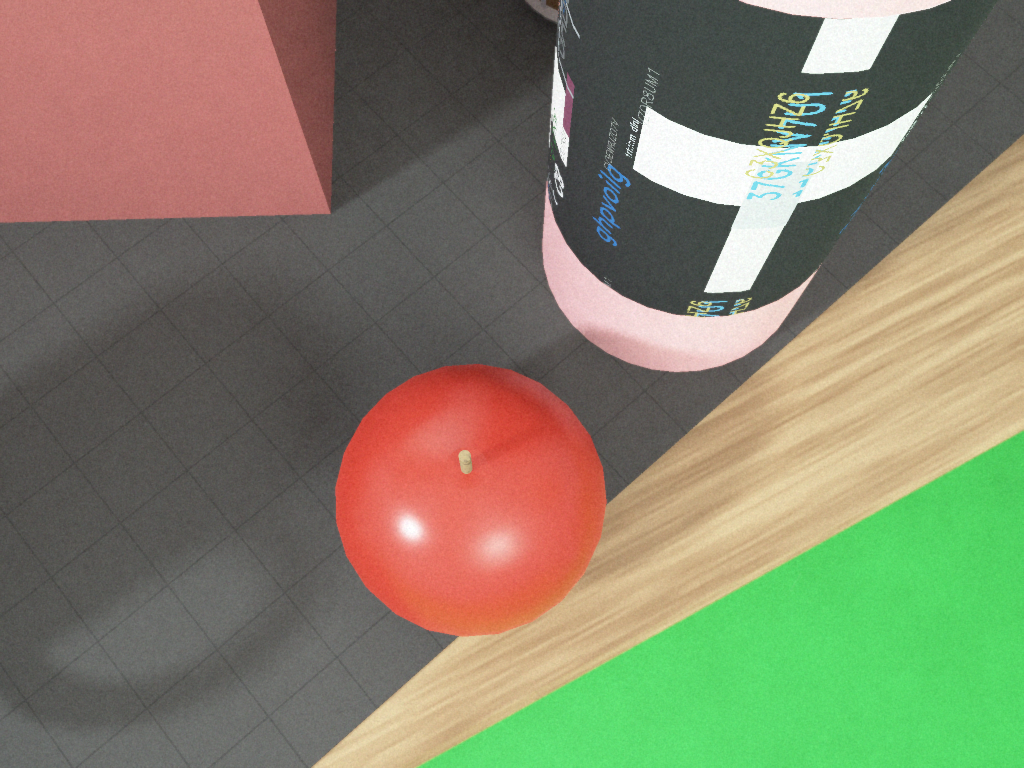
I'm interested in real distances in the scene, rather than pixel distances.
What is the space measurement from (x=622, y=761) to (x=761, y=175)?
0.727m

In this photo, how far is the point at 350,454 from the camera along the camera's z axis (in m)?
0.233

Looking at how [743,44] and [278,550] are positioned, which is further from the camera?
[278,550]

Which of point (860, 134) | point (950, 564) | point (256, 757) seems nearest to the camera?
point (860, 134)

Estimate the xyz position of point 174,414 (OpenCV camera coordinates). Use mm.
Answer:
(-93, 8, 283)

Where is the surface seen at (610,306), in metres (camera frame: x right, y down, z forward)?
(0.025, -0.020, 0.261)

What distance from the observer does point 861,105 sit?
16.8 centimetres

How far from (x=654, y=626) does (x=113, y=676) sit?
0.139m

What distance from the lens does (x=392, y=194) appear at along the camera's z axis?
30.5 centimetres

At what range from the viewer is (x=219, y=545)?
27.1cm

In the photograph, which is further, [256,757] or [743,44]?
[256,757]

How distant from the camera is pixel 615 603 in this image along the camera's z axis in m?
0.268

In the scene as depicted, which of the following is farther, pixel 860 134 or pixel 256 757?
pixel 256 757

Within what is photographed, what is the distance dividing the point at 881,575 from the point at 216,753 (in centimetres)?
73.5

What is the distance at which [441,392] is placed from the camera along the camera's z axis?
0.229 metres

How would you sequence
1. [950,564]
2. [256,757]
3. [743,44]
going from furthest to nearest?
[950,564], [256,757], [743,44]

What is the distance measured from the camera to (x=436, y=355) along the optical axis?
0.289 metres

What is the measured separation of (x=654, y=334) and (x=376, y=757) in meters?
0.127

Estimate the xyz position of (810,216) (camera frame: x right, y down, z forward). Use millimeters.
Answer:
(60, -33, 205)

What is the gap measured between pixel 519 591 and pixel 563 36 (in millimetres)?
114

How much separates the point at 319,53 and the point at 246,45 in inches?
2.58

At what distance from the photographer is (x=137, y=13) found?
217 millimetres

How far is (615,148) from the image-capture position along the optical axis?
0.199m
